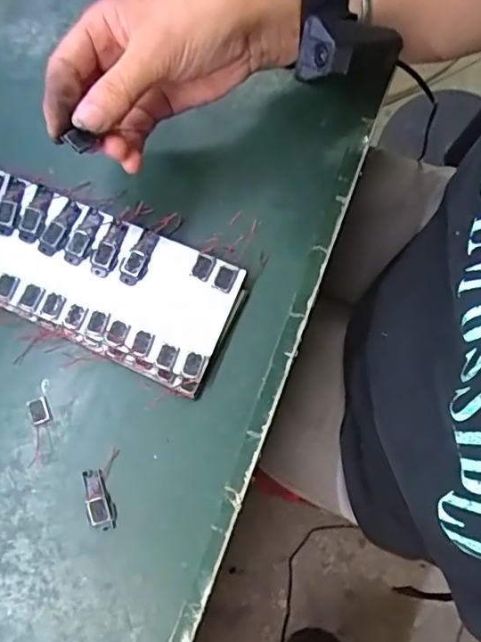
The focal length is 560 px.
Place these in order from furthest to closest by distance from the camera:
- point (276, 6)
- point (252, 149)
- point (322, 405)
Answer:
point (322, 405), point (252, 149), point (276, 6)

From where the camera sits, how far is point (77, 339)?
1.202ft

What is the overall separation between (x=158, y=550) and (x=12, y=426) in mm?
125

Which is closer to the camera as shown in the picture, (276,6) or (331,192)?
(276,6)

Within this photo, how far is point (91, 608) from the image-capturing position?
0.342 metres

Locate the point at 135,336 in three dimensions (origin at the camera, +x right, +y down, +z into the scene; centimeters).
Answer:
(-6.8, 1.0, 36.0)

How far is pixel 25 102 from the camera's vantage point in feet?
1.415

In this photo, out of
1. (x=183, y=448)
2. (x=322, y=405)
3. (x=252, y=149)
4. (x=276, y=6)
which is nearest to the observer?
(x=276, y=6)

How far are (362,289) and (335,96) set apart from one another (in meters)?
0.185

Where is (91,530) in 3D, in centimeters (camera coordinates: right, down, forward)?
(-9.6, 13.4, 35.3)

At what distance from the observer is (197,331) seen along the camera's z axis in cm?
36.4

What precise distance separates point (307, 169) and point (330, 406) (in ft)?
0.711

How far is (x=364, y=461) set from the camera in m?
0.469

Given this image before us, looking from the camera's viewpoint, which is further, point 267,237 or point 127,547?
point 267,237

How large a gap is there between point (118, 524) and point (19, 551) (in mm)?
64

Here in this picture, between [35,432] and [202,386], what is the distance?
0.114 metres

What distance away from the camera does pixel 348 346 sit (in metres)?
0.515

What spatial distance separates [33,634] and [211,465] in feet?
0.487

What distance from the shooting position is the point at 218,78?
1.101 ft

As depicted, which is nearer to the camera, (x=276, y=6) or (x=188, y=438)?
(x=276, y=6)

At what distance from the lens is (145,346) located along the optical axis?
1.179ft

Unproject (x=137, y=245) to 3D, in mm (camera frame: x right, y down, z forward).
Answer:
(-68, -50, 371)

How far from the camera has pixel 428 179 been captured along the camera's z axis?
0.564 meters
